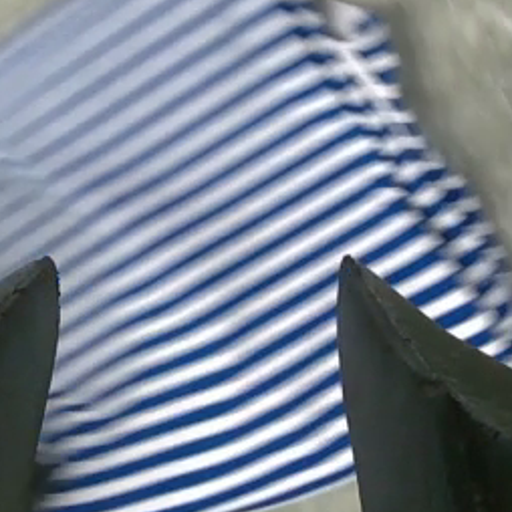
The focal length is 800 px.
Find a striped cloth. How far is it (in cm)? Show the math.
Location: (190, 132)
Opposite edges: (34, 16), (327, 487)
Apparent size = sqrt((327 - 34)^2 + (487 - 16)^2) = 555 px
Actual size ≈ 20.3 cm
Depth = focal length * actual size / apparent size = 800 * 20.3 / 555 = 29.3 cm
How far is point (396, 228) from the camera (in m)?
0.266
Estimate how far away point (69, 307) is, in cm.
30.2
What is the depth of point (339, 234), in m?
0.271
